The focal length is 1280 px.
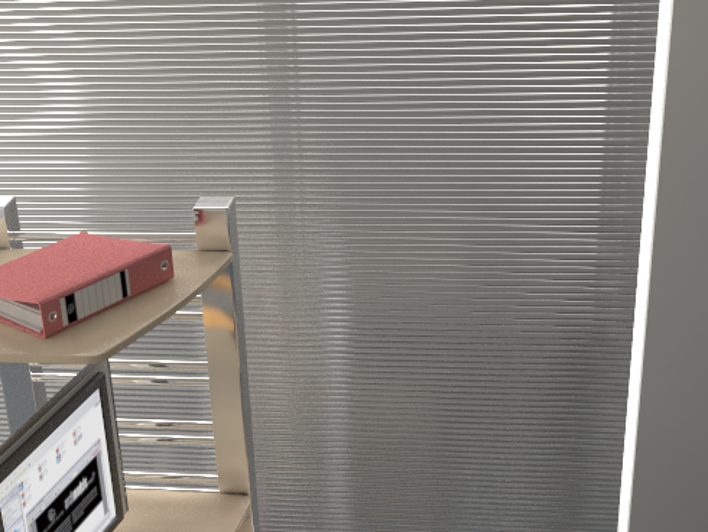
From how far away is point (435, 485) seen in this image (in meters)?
3.84

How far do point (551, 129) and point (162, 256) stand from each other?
4.37ft

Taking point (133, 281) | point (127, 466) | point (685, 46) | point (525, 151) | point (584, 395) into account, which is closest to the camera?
point (133, 281)

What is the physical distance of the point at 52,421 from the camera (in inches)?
91.6

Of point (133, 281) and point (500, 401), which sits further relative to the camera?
point (500, 401)

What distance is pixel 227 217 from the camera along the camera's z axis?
2.56 m

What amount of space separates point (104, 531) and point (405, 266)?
1.32m

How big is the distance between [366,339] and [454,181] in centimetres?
54

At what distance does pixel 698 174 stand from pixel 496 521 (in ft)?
4.02

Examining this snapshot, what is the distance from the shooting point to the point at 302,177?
3501mm

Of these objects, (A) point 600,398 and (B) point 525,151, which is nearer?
(B) point 525,151

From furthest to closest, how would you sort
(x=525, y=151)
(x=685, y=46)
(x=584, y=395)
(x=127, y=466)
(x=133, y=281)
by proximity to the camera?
1. (x=127, y=466)
2. (x=584, y=395)
3. (x=525, y=151)
4. (x=685, y=46)
5. (x=133, y=281)

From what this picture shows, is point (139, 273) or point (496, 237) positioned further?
point (496, 237)

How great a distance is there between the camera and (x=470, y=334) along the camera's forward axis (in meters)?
3.63

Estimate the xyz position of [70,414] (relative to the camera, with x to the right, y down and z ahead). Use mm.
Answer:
(-536, 279, 2382)

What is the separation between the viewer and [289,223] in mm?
3555

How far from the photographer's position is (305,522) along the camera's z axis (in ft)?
13.0

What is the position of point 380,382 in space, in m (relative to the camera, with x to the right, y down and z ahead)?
(0.08, 0.34, 3.72)

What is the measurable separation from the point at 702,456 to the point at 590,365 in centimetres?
41

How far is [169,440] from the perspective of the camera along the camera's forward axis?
9.24 feet

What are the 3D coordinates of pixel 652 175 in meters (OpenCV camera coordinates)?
(0.79, -0.24, 3.46)

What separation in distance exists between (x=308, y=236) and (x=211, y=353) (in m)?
0.93

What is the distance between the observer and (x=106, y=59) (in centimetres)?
342
